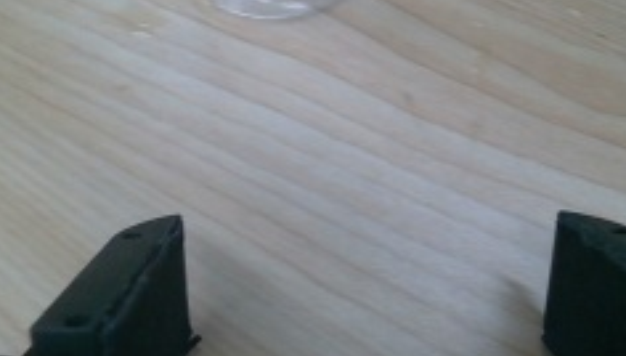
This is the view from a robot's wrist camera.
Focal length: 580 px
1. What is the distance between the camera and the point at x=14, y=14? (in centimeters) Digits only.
14.9
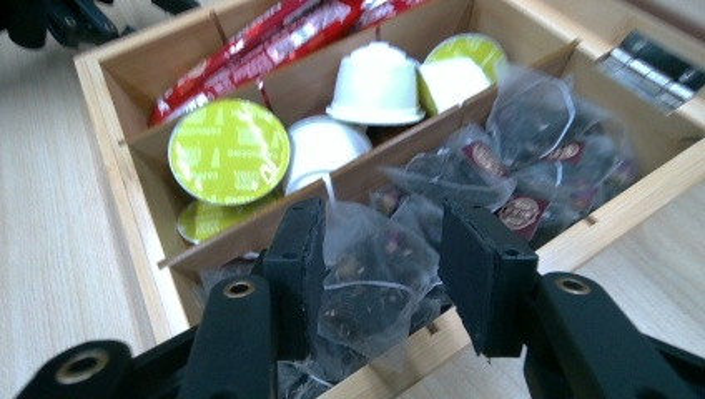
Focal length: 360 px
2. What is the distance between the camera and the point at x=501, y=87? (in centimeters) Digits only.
16.0
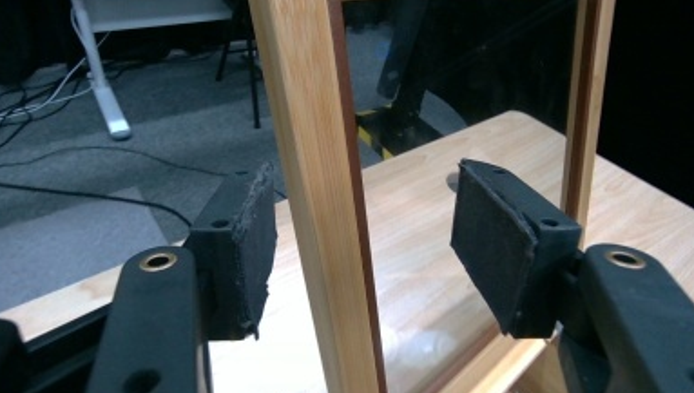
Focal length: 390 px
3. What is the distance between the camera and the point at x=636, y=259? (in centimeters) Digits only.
7.3
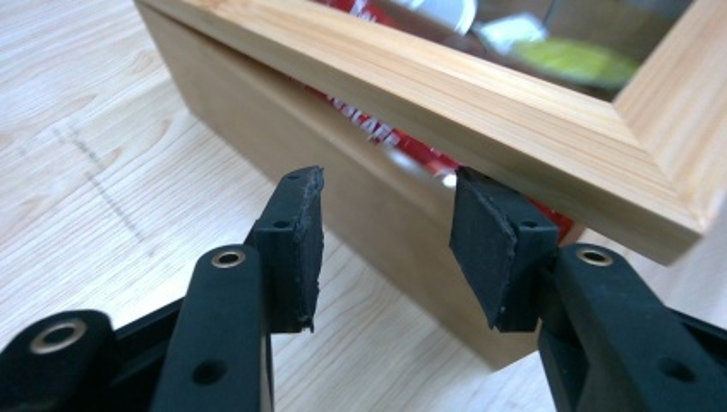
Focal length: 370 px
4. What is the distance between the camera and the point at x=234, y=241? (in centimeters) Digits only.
18.7
